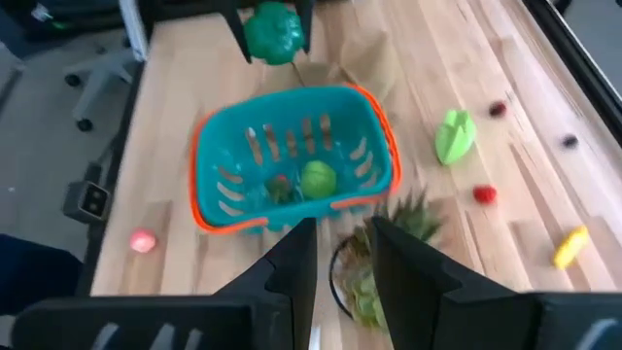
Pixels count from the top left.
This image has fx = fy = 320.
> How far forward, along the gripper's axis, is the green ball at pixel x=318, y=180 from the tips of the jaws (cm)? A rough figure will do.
~27 cm
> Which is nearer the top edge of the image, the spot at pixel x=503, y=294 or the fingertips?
the fingertips
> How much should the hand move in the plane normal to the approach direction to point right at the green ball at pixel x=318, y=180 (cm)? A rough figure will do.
1 cm to the left, then 9 cm down
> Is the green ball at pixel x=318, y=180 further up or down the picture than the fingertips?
up
